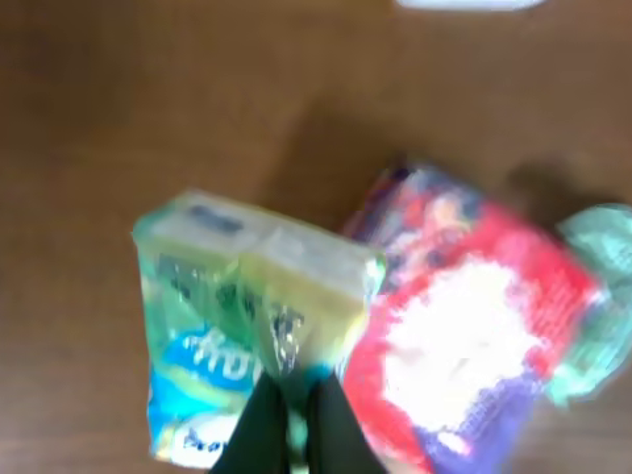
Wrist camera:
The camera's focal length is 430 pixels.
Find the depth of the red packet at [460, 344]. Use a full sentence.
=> The distance from the camera to the red packet at [460, 344] is 198 millimeters.
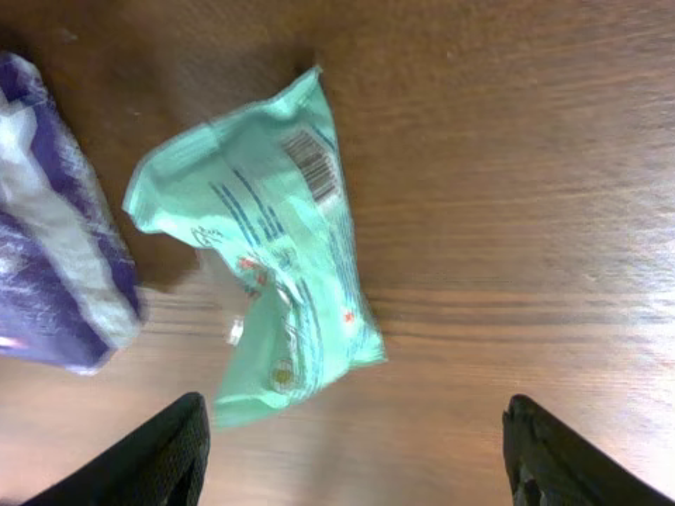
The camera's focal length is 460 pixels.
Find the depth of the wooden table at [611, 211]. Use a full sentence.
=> The distance from the camera to the wooden table at [611, 211] is 148 millimeters.
